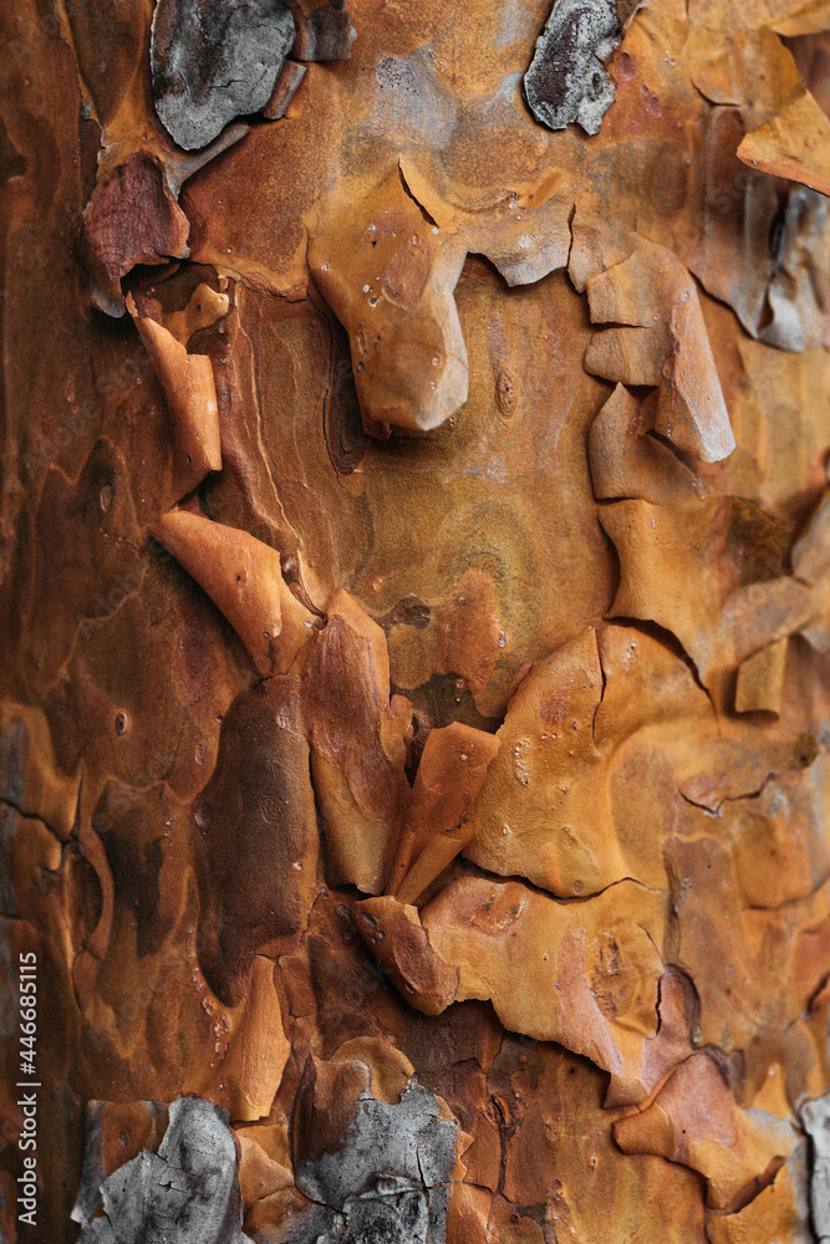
Question: Looking at this photo, what's the depth of the weathered gray flake near 383,1150?
Answer: 26.7 cm

